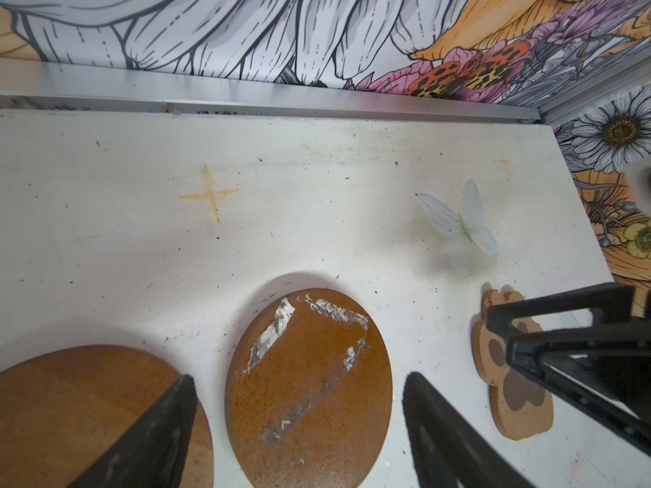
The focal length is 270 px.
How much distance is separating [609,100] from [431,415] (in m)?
0.652

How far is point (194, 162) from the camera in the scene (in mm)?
164

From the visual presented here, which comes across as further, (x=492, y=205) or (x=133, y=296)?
(x=492, y=205)

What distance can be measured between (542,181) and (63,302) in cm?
54.7

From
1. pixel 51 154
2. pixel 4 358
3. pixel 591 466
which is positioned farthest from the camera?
pixel 591 466

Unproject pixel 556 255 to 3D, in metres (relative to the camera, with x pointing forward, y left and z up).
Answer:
(0.393, -0.303, -0.013)

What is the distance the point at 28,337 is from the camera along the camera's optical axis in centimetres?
11.0

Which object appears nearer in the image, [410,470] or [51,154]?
[51,154]

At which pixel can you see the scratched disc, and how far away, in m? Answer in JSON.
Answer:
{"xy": [309, 380], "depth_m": 0.164}

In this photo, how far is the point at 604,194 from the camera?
521 millimetres

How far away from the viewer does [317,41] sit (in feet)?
0.674

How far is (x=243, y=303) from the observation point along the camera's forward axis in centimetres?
16.3

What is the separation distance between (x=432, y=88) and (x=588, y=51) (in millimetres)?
226

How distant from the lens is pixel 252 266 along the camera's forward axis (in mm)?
170

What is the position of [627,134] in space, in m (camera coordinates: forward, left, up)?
(0.486, -0.486, 0.167)

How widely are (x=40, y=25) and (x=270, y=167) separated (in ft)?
0.461

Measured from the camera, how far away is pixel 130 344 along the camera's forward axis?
5.08 inches

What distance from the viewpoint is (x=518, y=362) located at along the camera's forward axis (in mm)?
155
